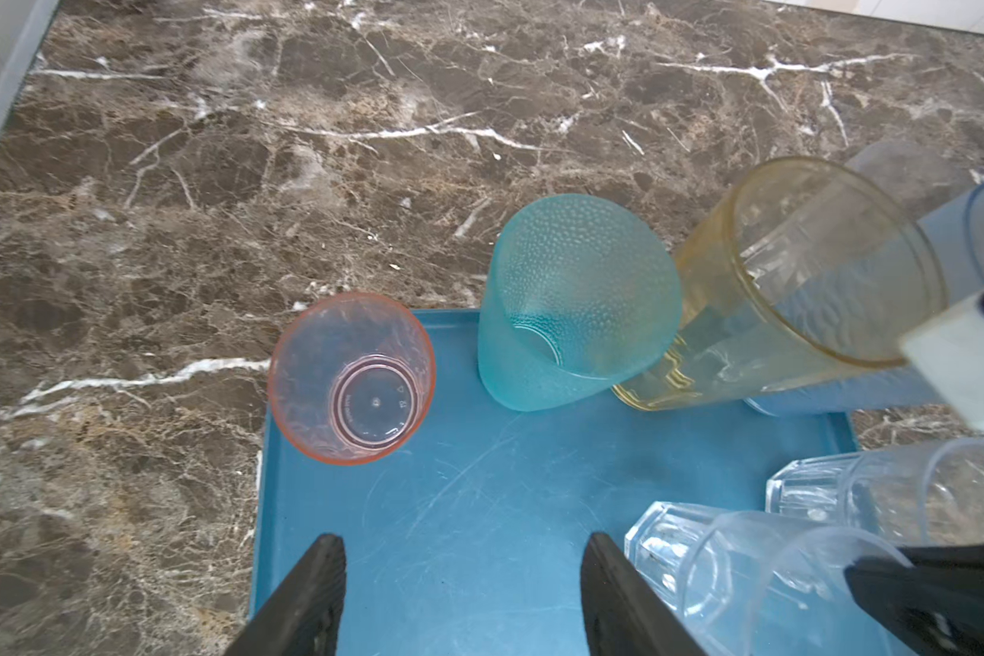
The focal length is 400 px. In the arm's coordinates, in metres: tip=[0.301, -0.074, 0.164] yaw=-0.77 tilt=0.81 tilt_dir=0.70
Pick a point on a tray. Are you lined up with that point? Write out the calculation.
Tray: at (463, 521)
Spot straight below the gripper: (431, 516)
Gap right in the picture ≈ 0.019 m
Gap up in the picture ≈ -0.004 m
Picture right, in the arm's axes = (cos(yaw), sin(yaw)) = (cos(-0.77), sin(-0.77)) = (0.718, -0.696)
Picture up, in the arm's axes = (-sin(yaw), cos(yaw)) = (0.696, 0.718)
Move = gap right * picture right + gap up * picture up = 0.019 * (0.718, -0.696) + (-0.004) * (0.696, 0.718) = (0.011, -0.016) m
Goal = tip + move = (0.301, -0.074) + (0.011, -0.016) = (0.312, -0.090) m
Length of the move = sqrt(0.011^2 + (-0.016)^2) = 0.019 m
Lined up (within 0.02 m)? 0.019 < 0.02, so yes
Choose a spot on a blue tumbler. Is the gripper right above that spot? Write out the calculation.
Blue tumbler: at (578, 245)
Spot straight below the gripper: (431, 516)
Gap right in the picture ≈ 0.063 m
Gap up in the picture ≈ 0.116 m
Picture right, in the arm's axes = (cos(yaw), sin(yaw)) = (cos(-0.77), sin(-0.77)) = (0.718, -0.696)
Picture up, in the arm's axes = (-sin(yaw), cos(yaw)) = (0.696, 0.718)
Move = gap right * picture right + gap up * picture up = 0.063 * (0.718, -0.696) + 0.116 * (0.696, 0.718) = (0.126, 0.039) m
Goal = tip + move = (0.301, -0.074) + (0.126, 0.039) = (0.427, -0.035) m
Length of the move = sqrt(0.126^2 + 0.039^2) = 0.132 m
Lined up (within 0.02 m)? 0.132 >= 0.02, so no
